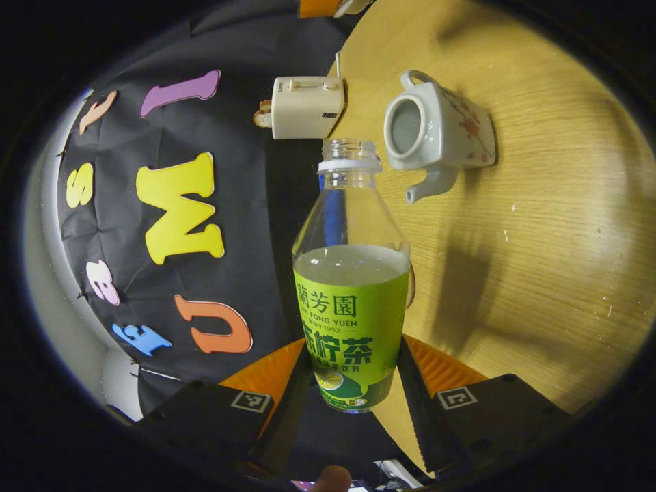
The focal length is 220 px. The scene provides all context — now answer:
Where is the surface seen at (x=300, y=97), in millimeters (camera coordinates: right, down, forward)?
(-59, -305, 308)

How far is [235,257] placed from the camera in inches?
23.69

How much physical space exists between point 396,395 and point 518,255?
35.5 centimetres

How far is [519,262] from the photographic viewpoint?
10.6 centimetres

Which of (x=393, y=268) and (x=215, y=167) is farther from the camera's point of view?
(x=215, y=167)

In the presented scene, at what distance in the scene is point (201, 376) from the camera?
0.68 m

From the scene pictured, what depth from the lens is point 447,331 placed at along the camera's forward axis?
184mm

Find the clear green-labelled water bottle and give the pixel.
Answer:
(351, 301)

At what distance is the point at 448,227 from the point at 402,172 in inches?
4.05

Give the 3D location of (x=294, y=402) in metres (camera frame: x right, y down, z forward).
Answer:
(-0.019, 0.084, 0.078)

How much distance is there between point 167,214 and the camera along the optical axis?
524 mm

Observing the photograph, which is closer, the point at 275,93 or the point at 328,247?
the point at 328,247

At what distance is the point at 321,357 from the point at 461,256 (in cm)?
14.8

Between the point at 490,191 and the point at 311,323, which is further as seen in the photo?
the point at 490,191

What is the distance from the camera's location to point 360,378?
100 mm

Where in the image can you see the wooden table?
(564,225)

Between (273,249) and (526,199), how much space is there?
0.59 meters

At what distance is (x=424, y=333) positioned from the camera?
0.23 m

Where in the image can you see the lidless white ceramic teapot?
(436, 133)

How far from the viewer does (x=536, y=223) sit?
90 mm
